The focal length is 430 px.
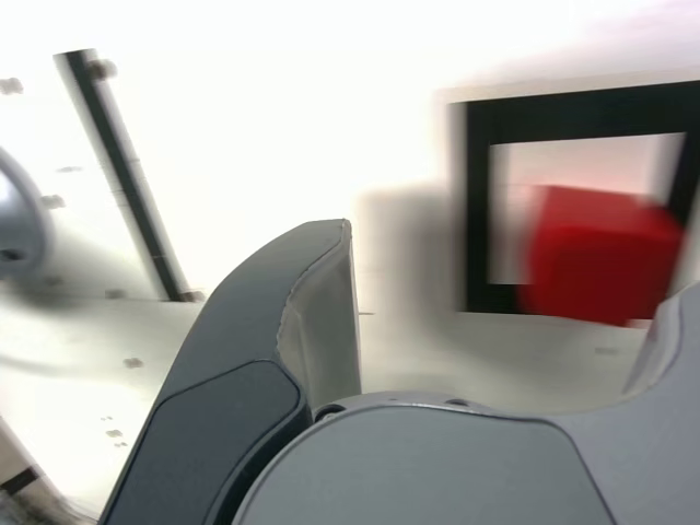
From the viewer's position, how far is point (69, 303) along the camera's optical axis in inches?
12.27

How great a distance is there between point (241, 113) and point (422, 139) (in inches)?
3.40

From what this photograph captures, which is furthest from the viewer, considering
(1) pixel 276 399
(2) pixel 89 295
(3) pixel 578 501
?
(2) pixel 89 295

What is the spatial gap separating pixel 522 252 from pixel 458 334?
0.06 m

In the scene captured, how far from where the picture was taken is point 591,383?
22.8cm

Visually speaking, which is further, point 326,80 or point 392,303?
point 392,303

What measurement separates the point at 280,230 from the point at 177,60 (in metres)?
0.09

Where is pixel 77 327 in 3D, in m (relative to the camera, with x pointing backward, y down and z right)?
(-0.325, 0.049, -0.207)

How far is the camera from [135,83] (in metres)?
0.21

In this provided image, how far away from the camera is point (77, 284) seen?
0.30 m

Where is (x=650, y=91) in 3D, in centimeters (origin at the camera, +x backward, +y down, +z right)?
(-15.6, -6.3, 11.2)

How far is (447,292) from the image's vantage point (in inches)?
8.77

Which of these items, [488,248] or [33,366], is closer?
[488,248]

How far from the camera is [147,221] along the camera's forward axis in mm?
252

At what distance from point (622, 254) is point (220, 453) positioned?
0.15 metres

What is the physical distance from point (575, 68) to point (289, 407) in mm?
162

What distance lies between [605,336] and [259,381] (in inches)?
7.93

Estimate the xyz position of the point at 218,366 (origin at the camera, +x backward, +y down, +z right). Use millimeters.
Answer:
(-75, 18, -23)

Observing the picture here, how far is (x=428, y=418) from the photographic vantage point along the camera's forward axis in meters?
0.06

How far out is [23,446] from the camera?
1.541 feet

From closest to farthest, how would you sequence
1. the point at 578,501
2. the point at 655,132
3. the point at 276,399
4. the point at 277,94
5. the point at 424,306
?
the point at 578,501
the point at 276,399
the point at 655,132
the point at 277,94
the point at 424,306

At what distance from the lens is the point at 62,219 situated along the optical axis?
0.884ft

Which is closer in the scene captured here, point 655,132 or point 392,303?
point 655,132
